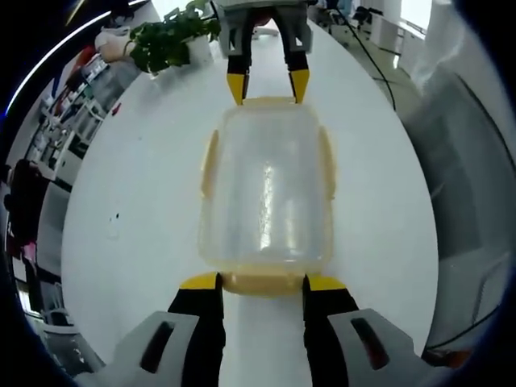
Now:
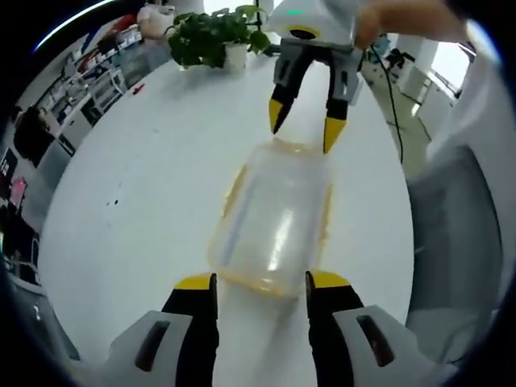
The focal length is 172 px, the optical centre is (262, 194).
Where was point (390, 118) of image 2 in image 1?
[375, 74]
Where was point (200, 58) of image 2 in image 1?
[166, 61]
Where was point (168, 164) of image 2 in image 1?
[157, 165]
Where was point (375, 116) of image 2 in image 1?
[352, 67]
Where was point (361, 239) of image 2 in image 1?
[369, 186]
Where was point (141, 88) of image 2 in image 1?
[118, 107]
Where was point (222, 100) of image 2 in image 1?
[196, 91]
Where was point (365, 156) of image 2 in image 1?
[351, 104]
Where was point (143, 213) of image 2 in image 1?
[143, 218]
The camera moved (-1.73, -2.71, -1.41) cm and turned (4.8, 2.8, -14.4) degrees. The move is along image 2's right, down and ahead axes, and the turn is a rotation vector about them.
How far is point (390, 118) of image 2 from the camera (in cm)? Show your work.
Same point in image 1: (375, 74)
Lens distortion: too large to triangulate
Depth by eye ≈ 165.2 cm
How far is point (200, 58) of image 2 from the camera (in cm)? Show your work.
Same point in image 1: (166, 61)
Lens distortion: too large to triangulate
Depth by eye ≈ 45.2 cm
